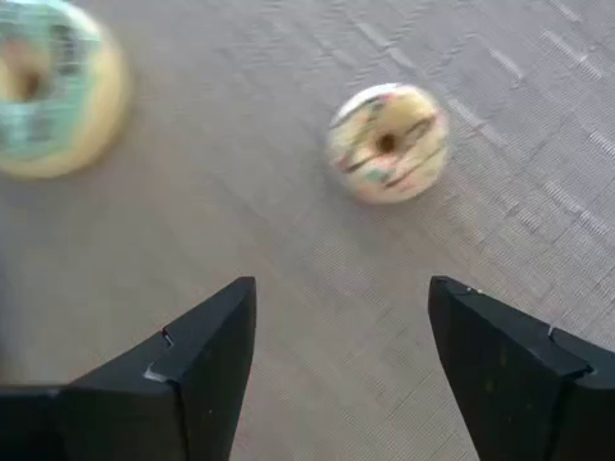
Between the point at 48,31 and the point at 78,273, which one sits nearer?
the point at 48,31

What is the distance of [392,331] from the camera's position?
0.18 m

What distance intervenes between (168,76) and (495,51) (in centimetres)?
15.3

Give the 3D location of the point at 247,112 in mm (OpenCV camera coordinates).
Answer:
(-28, -56, 199)

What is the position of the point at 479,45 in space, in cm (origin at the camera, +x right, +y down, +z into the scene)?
(7.7, -8.3, 18.5)

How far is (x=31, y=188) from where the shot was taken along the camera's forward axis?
21.3 centimetres

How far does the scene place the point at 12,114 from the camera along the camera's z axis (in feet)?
0.60

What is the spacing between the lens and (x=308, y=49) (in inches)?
7.70

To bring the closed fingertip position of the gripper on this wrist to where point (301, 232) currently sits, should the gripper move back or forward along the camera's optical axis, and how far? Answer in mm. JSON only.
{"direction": "forward", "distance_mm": 84}

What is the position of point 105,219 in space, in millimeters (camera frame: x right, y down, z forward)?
(-100, -5, 207)

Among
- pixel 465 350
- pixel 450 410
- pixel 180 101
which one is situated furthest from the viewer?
pixel 180 101

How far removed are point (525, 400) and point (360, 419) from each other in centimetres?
13.1

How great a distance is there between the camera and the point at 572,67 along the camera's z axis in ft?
0.59

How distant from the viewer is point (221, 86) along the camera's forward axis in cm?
20.1

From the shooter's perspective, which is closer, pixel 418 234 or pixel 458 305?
pixel 458 305

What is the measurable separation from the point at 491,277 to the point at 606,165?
68 mm

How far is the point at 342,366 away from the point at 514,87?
14.5 centimetres

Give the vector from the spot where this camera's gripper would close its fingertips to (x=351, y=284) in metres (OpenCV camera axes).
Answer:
(0.009, 0.006, 0.079)

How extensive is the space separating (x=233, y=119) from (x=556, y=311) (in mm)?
168

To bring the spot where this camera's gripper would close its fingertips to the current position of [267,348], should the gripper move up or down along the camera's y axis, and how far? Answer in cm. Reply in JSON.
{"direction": "down", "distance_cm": 3.6}

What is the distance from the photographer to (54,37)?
0.594 feet

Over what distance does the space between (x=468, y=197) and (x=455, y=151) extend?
2.1 cm

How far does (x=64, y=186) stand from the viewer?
0.21 meters

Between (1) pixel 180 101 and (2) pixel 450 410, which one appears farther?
(1) pixel 180 101

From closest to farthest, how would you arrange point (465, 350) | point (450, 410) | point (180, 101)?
point (465, 350) < point (450, 410) < point (180, 101)

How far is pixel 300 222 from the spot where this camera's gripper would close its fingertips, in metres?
0.09

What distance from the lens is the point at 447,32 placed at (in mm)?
187
